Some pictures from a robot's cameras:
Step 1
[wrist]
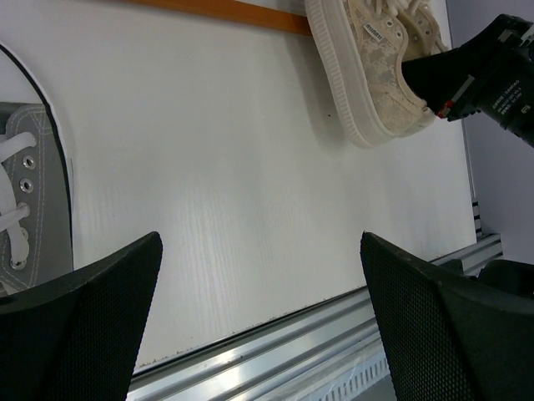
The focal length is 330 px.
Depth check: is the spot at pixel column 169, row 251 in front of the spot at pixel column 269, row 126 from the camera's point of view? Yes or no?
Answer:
yes
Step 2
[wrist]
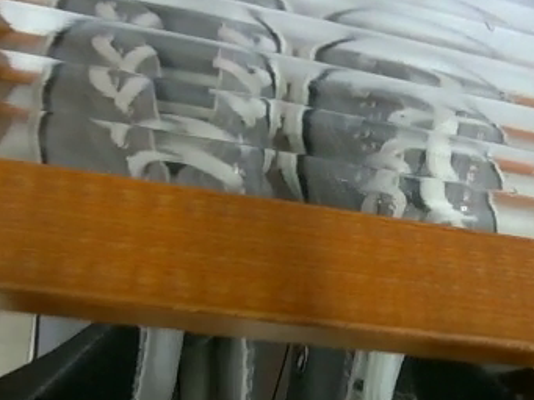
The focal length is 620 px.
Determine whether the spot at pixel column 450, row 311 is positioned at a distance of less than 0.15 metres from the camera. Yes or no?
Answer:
yes
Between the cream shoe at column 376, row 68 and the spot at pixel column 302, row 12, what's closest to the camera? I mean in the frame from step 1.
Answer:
the cream shoe at column 376, row 68
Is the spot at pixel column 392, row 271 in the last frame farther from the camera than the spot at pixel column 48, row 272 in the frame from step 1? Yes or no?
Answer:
no
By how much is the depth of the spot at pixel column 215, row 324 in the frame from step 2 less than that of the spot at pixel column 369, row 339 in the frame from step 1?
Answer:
0.368 metres
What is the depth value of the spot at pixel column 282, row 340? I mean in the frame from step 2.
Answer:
approx. 0.089 metres
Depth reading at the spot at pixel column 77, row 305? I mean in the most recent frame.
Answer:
approx. 0.081 metres
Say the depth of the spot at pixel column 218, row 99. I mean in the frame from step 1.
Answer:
approx. 0.348 metres
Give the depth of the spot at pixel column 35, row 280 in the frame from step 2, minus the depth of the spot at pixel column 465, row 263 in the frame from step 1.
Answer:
-0.559 metres
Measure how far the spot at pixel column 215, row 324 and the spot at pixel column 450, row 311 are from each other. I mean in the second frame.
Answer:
approx. 0.035 metres
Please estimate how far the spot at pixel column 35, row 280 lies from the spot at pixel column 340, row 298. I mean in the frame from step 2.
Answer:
approx. 0.041 metres
